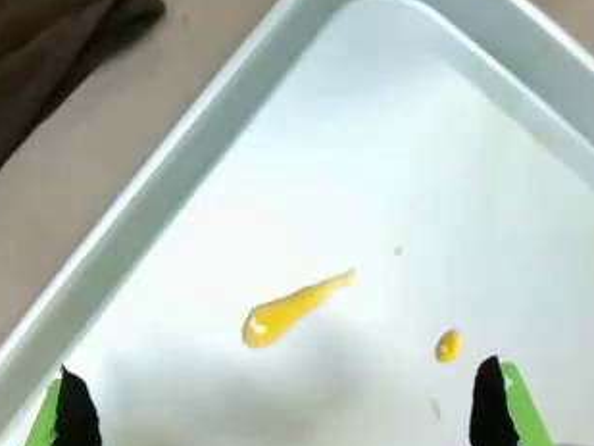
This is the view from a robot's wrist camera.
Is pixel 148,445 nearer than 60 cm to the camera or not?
yes
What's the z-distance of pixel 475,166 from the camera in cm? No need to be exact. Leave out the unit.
27
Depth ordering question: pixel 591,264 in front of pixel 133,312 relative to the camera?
no
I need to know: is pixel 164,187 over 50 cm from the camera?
no
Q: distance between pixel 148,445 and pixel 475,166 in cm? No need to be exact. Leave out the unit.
16
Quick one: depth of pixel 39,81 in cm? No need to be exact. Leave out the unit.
23
